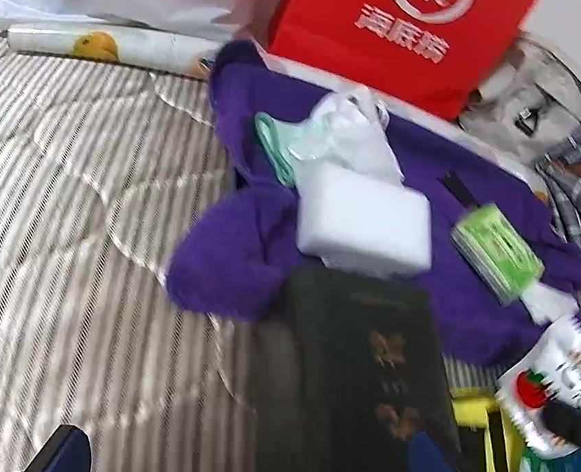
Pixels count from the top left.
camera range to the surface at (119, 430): 16.7 centimetres
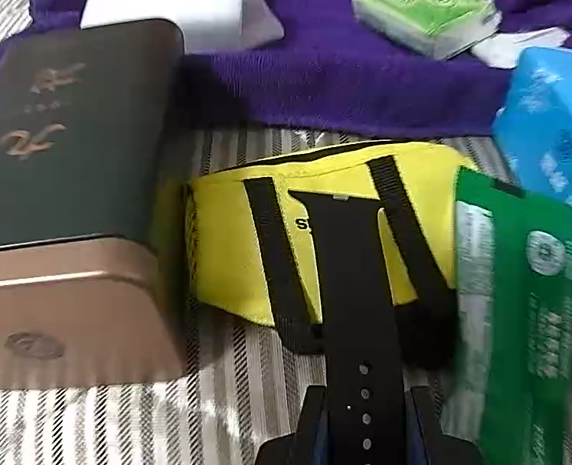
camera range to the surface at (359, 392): 10.9 centimetres
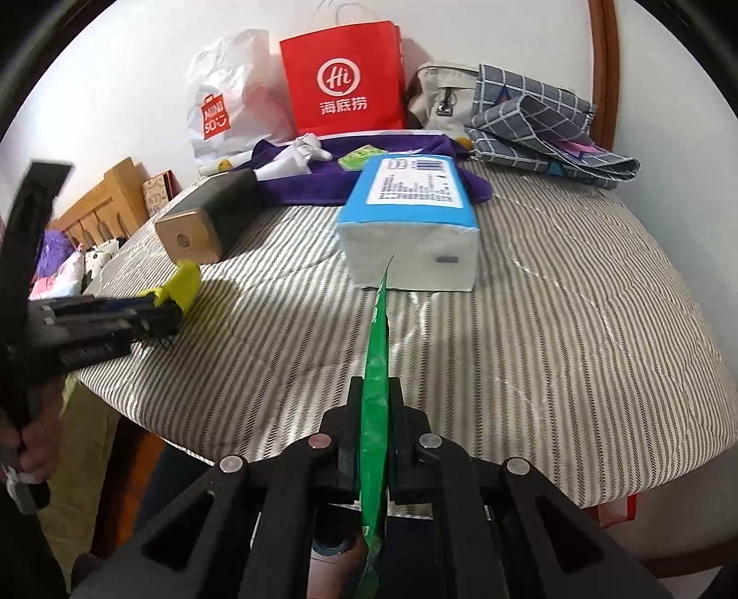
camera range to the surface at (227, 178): 28.2 centimetres
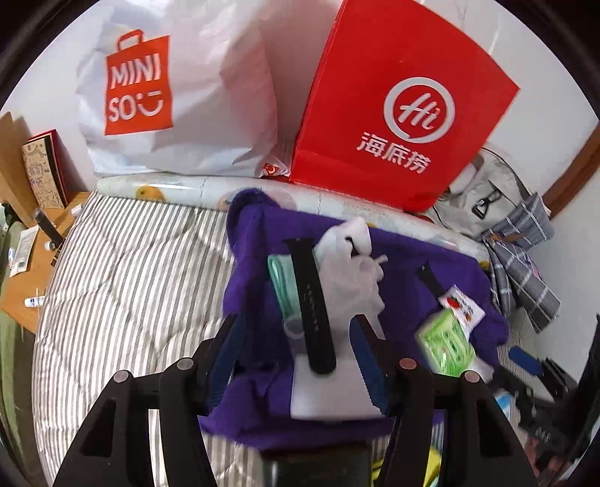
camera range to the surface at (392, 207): 31.4 centimetres
